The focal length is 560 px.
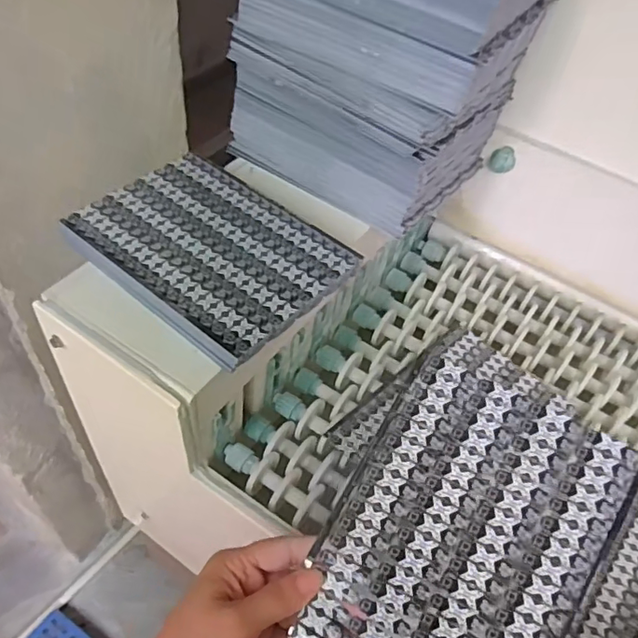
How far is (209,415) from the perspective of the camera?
41.0cm

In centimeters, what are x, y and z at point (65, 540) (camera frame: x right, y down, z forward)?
(-56.7, 49.5, 116.2)

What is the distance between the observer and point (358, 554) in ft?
1.043

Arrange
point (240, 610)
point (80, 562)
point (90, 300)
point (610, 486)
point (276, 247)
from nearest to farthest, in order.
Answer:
point (240, 610) < point (610, 486) < point (90, 300) < point (276, 247) < point (80, 562)

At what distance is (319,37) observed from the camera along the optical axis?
1.485 feet

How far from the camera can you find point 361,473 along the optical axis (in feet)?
1.104

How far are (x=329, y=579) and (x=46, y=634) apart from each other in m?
1.116

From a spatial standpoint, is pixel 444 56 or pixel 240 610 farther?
pixel 444 56

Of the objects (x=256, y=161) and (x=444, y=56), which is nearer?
(x=444, y=56)

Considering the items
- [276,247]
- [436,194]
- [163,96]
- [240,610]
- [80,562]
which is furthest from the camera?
[80,562]

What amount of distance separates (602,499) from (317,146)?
1.149ft

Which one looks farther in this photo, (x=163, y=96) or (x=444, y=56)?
(x=163, y=96)

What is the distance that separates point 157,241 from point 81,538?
1.013 metres

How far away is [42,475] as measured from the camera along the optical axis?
933mm

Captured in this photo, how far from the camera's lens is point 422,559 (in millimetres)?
313

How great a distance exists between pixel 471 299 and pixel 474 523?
0.350 metres

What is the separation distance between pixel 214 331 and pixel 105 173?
45.6 centimetres

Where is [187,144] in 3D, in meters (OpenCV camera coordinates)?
(-0.195, -0.252, 0.854)

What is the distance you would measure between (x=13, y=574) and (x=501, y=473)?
1.311 metres

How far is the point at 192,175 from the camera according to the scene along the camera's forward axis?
1.653ft

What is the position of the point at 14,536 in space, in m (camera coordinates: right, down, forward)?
(-0.756, 0.539, 1.282)

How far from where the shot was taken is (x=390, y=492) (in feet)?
1.082

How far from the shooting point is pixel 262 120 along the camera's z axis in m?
0.532
